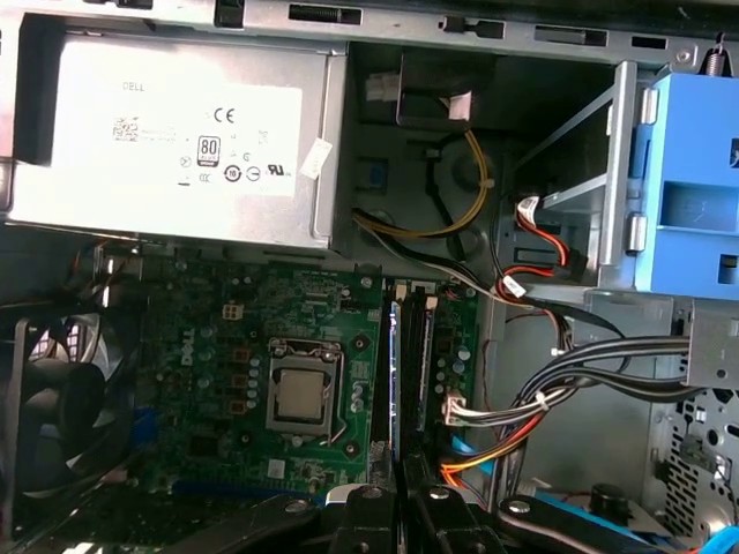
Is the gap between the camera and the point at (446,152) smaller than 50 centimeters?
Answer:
Yes
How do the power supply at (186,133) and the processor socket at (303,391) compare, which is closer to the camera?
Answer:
That would be the power supply.
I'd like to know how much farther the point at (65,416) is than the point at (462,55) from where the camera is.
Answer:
The point at (65,416) sits 3.8 centimeters further back.
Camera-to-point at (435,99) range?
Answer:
I'd say 18.7 centimeters.
